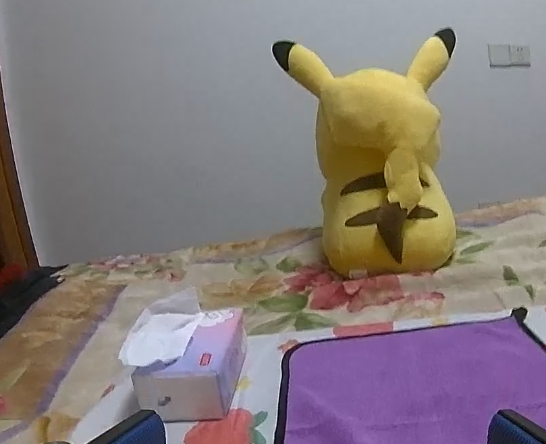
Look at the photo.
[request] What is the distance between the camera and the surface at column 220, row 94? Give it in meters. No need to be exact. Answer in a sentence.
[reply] In this image, the depth of the surface at column 220, row 94 is roughly 1.8 m.
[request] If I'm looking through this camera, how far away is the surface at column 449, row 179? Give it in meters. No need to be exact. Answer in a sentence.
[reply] The image puts the surface at column 449, row 179 at a depth of 1.8 m.
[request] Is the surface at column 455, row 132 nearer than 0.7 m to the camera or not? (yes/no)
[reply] no
